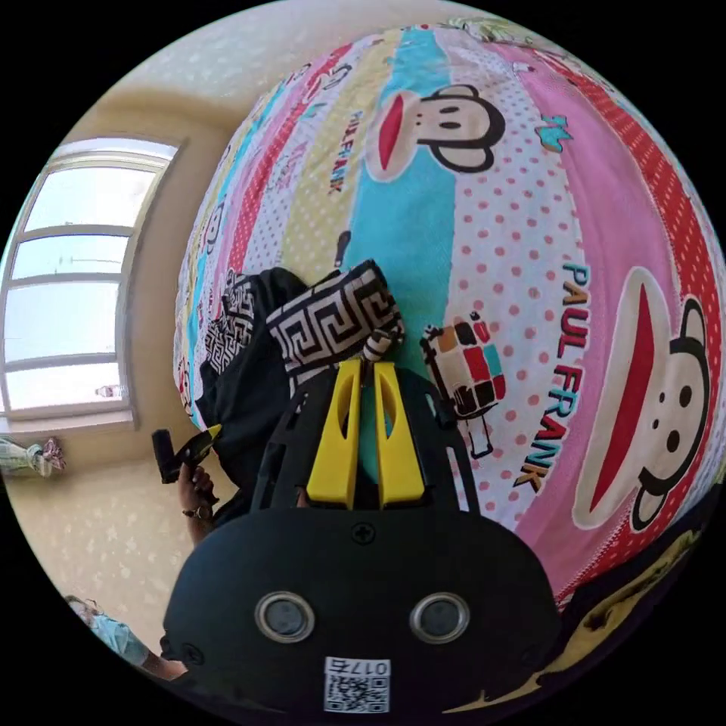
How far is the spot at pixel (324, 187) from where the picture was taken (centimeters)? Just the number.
21
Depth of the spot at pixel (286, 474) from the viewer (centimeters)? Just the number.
6
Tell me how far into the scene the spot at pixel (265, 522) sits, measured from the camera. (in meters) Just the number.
0.04
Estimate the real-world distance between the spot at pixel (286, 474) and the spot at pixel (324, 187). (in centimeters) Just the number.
30
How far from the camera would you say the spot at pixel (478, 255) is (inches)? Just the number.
5
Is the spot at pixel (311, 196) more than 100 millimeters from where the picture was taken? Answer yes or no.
yes
